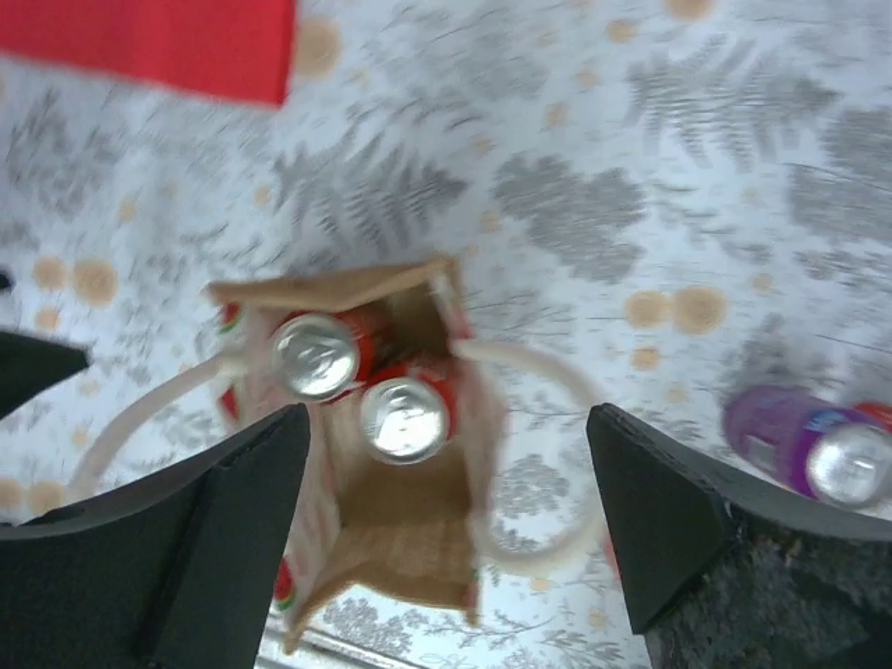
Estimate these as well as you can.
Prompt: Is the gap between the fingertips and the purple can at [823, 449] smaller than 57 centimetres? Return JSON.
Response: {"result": true}

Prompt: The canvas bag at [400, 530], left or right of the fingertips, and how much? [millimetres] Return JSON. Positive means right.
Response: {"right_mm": -39}

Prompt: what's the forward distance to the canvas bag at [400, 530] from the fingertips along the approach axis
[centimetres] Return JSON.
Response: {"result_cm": 7.8}

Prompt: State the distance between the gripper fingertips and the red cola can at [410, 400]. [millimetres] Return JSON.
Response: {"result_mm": 184}

